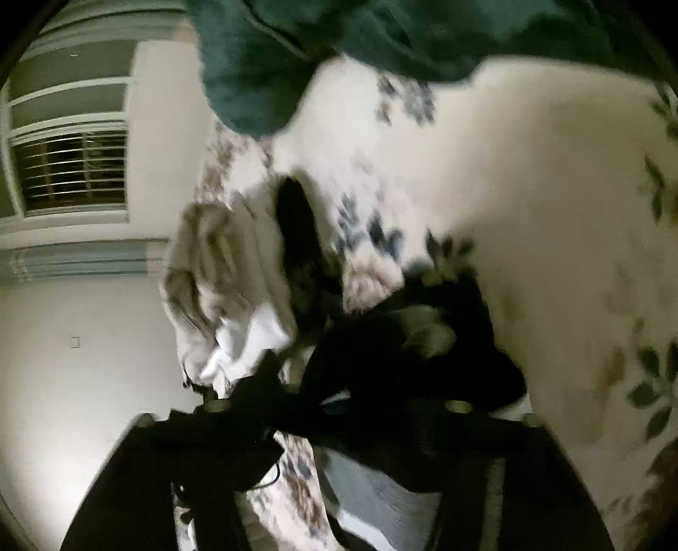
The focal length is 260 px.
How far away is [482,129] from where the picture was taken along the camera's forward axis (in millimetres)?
138

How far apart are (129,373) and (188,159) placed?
1.605m

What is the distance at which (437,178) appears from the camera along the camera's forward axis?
0.175m

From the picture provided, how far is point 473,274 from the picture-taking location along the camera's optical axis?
0.523ft

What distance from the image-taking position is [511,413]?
12.4 centimetres

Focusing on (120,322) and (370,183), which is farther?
(120,322)

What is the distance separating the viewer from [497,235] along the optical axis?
144 mm

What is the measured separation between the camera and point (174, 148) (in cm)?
112.6

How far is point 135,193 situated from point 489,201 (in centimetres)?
188.4

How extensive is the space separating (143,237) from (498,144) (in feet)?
7.301

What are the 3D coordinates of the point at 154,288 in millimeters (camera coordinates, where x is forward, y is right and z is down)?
(1867, -1575, 3)

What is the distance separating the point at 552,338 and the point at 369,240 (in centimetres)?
17.4

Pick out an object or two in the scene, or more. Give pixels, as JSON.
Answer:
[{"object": "dark sock", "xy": [406, 356]}]

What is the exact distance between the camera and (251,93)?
297 millimetres

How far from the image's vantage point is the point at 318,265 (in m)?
0.274

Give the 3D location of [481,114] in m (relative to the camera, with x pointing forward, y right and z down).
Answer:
(0.135, 0.106, -0.126)

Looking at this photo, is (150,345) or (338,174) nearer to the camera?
(338,174)

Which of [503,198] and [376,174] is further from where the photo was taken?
[376,174]
